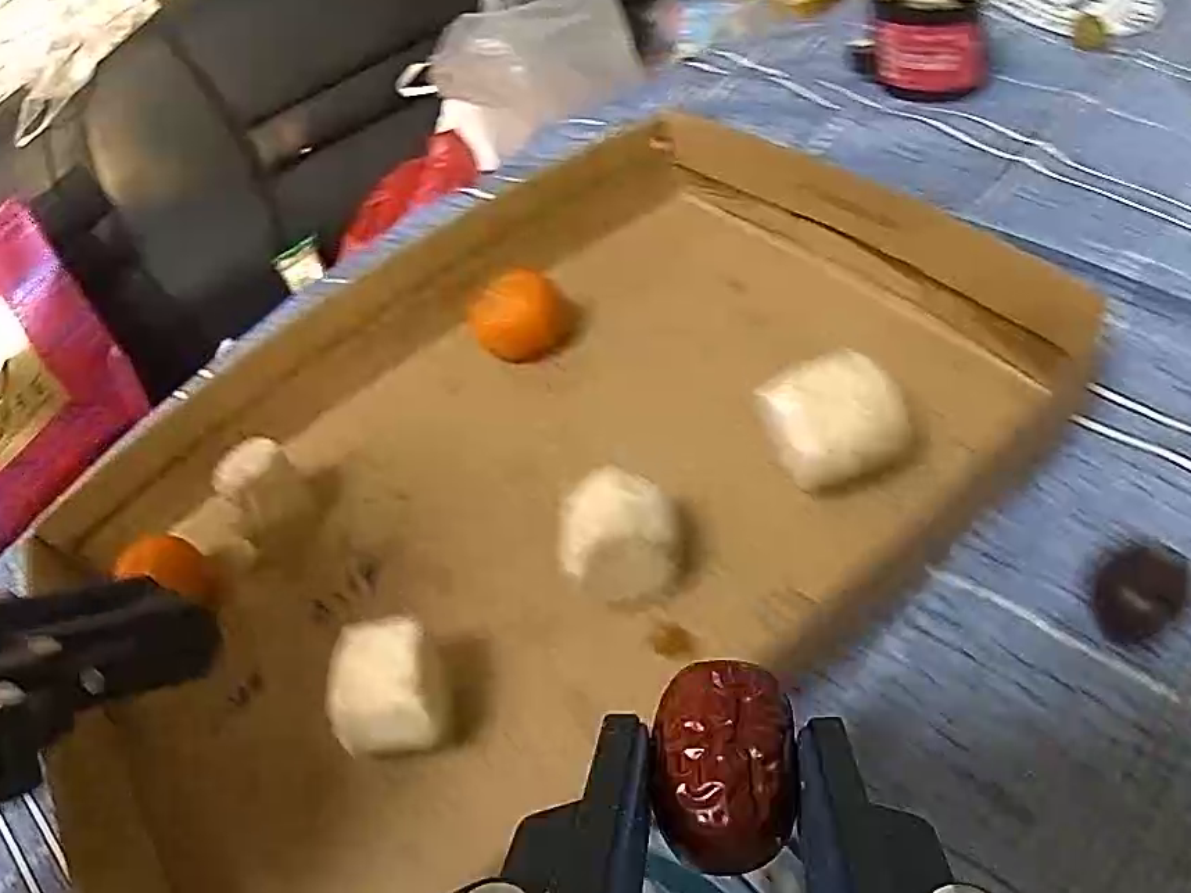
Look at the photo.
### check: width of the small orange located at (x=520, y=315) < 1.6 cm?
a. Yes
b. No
b. No

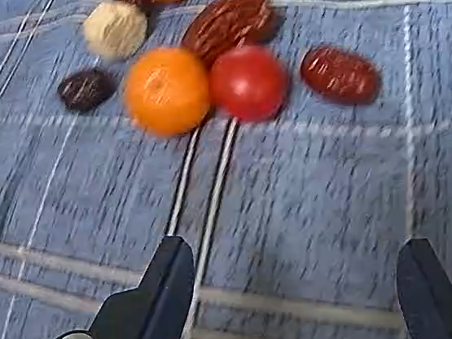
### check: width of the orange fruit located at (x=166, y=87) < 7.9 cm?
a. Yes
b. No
a. Yes

